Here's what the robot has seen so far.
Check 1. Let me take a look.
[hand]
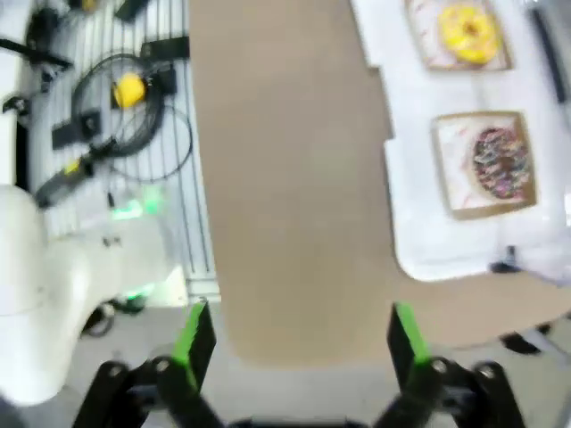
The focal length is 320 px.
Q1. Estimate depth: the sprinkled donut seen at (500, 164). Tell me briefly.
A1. I'd say 35.4 cm.

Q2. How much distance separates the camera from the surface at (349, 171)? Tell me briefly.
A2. 40.9 cm from the camera.

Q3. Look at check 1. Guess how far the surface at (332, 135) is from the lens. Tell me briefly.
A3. 40.6 cm from the camera.

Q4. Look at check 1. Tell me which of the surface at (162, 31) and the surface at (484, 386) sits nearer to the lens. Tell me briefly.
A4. Closer: the surface at (484, 386)

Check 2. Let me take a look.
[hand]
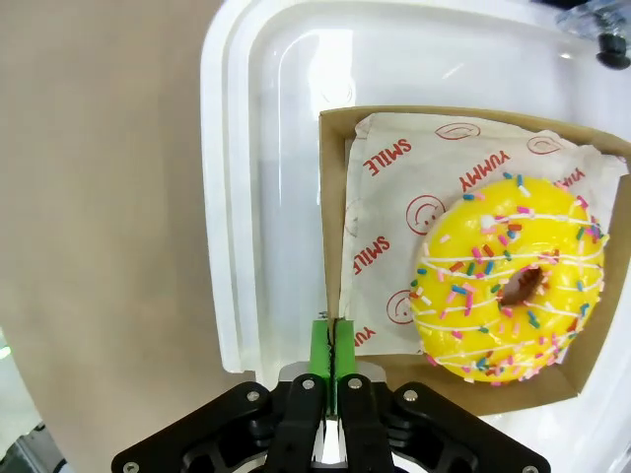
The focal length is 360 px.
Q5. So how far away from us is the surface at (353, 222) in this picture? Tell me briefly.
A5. 14.9 cm, roughly.

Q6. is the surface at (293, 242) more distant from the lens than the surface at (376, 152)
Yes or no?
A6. yes

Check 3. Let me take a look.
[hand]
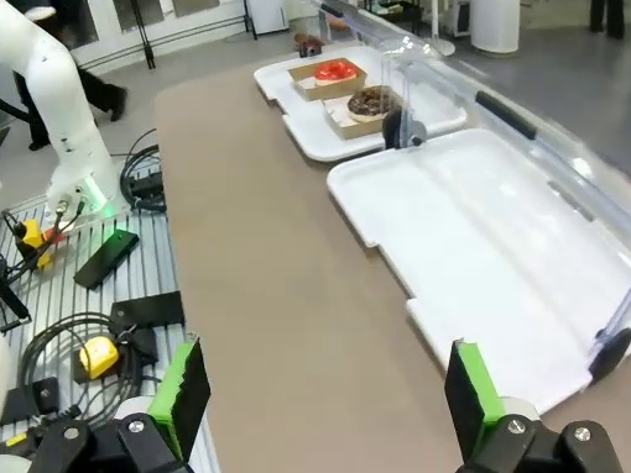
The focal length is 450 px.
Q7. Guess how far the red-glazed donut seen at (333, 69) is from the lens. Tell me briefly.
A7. It's 94.7 cm away.

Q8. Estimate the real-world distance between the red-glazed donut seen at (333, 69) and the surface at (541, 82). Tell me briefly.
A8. Roughly 240.6 cm in a straight line.

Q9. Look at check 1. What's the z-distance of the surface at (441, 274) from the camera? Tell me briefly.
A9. It's about 39.0 cm away.

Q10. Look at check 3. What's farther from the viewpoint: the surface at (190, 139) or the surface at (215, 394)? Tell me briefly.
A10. Farther: the surface at (190, 139)

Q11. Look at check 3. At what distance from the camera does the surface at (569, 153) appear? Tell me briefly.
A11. The surface at (569, 153) sits about 38.9 cm away.

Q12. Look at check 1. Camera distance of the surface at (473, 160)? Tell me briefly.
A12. The surface at (473, 160) sits about 37.0 cm away.

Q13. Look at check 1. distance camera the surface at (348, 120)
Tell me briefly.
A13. 40.2 cm from the camera.

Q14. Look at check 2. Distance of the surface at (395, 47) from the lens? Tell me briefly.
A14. The surface at (395, 47) sits about 12.6 cm away.

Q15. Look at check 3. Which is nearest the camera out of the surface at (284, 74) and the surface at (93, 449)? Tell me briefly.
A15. The nearer one is the surface at (93, 449).

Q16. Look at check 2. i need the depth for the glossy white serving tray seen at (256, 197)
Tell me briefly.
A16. About 14.7 cm.

